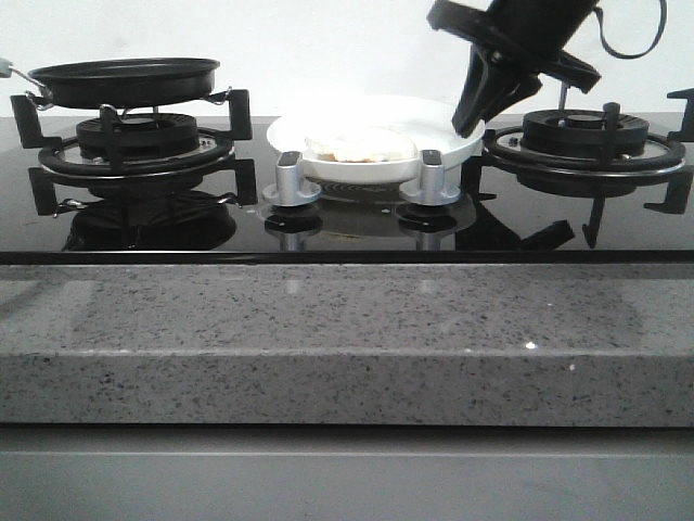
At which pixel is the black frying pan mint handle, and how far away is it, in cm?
(113, 83), 42.9 cm
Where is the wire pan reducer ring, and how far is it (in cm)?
(216, 100), 78.9 cm
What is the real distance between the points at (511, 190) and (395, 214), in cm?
48.3
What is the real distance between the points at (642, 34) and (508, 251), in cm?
61.8
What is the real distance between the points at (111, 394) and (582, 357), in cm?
21.1
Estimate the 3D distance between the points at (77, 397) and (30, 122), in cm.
37.0
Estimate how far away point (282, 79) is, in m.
0.768
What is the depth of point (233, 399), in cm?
24.4
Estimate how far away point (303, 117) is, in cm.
51.1
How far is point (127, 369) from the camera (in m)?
0.238
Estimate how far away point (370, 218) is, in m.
0.399
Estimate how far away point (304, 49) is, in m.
0.754
